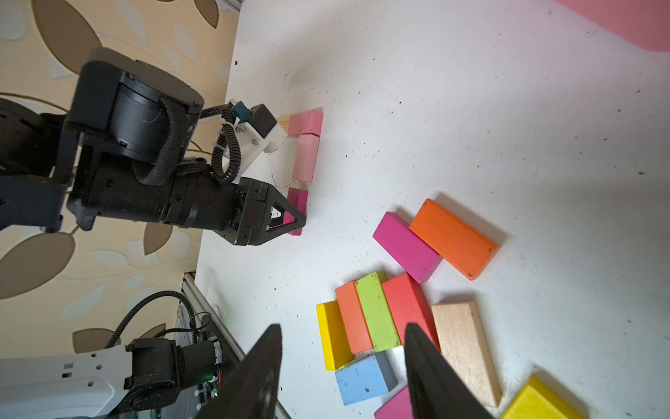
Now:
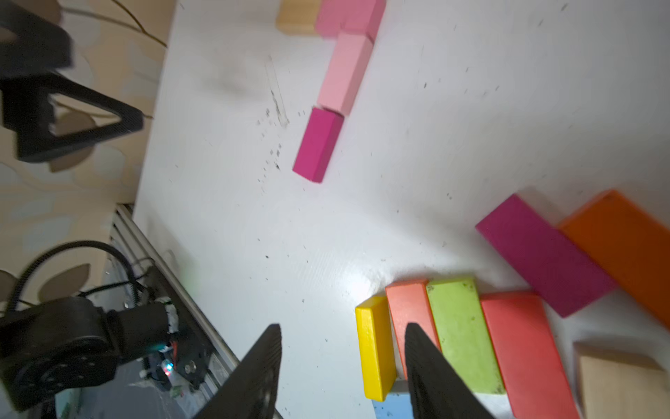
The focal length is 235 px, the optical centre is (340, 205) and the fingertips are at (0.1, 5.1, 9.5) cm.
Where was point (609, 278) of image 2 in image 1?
[434, 252]
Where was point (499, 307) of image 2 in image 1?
[391, 285]
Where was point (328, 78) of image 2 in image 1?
[297, 162]
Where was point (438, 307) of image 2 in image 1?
[362, 295]
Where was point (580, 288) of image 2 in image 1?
[423, 262]
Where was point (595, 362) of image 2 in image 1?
[437, 308]
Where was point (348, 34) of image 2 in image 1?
[304, 135]
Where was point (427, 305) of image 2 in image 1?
[356, 295]
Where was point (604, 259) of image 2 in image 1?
[430, 241]
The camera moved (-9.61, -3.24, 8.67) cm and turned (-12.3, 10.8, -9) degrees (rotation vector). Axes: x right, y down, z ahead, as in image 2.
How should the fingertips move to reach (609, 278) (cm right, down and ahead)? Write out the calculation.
In image 1: (434, 252)
Lens distortion: small
Without the rotation = (434, 252) rotated by (12.3, -10.8, 9) degrees = (380, 210)
Parallax in x = 380 - 609 = -229 px
Pixels from centre = 380 - 340 = 40 px
Depth = (focal length × move right - pixels from centre × move ahead) / parallax = (235 × (-9.61) - 40 × 8.67) / (-229) = (-2258.35 - 346.8) / (-229) = -2605.15 / (-229) = 11.4 cm
Right of the camera ≈ 13.1 cm
Down from the camera ≈ 3.3 cm
From the fingertips = (right, down, depth) - fingertips = (13.1, 3.3, 11.4) - (0.1, 5.1, 9.5) = (13.0, -1.8, 1.9) cm
Is that point where the fingertips would close? no
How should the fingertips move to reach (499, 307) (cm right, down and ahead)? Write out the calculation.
In image 1: (391, 285)
Lens distortion: small
Without the rotation = (391, 285) rotated by (12.3, -10.8, 9) degrees = (336, 234)
Parallax in x = 336 - 499 = -163 px
Pixels from centre = 336 - 340 = -4 px
Depth = (focal length × move right - pixels from centre × move ahead) / parallax = (235 × (-9.61) - (-4) × 8.67) / (-163) = (-2258.35 - (-34.68)) / (-163) = -2223.67 / (-163) = 13.6 cm
Right of the camera ≈ 9.2 cm
Down from the camera ≈ 5.5 cm
From the fingertips = (right, down, depth) - fingertips = (9.2, 5.5, 13.6) - (0.1, 5.1, 9.5) = (9.1, 0.4, 4.1) cm
Is that point where the fingertips would close? no
